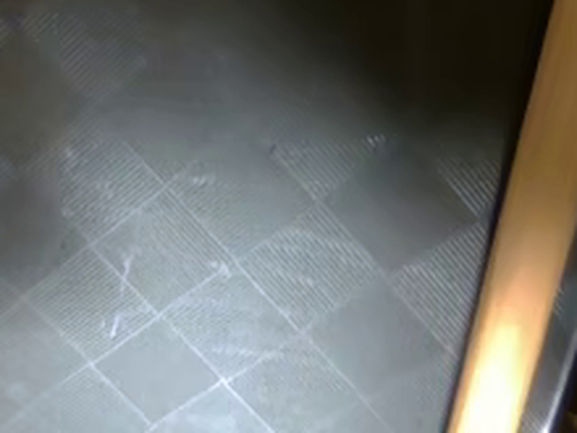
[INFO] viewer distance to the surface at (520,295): 10.5 centimeters
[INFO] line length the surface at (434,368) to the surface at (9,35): 6.5 centimeters
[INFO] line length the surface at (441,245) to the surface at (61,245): 4.6 centimeters
